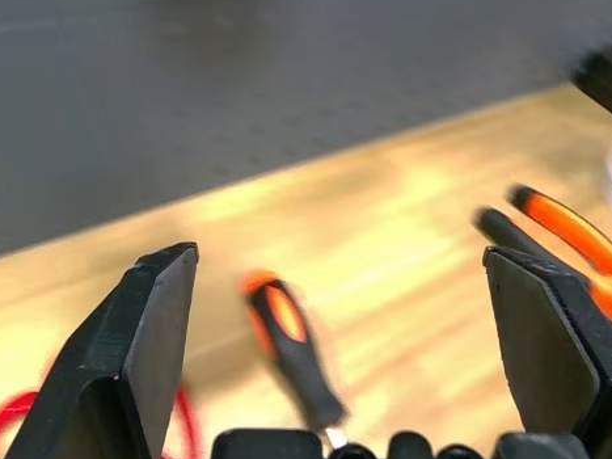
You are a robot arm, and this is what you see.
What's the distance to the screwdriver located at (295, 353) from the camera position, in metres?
0.246 m
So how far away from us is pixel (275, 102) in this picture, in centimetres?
30.1 cm
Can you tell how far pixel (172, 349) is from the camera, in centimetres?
10.7 cm
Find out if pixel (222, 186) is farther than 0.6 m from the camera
no
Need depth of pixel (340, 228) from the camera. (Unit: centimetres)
32.3 cm
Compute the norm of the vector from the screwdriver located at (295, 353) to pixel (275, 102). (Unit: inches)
5.7 in
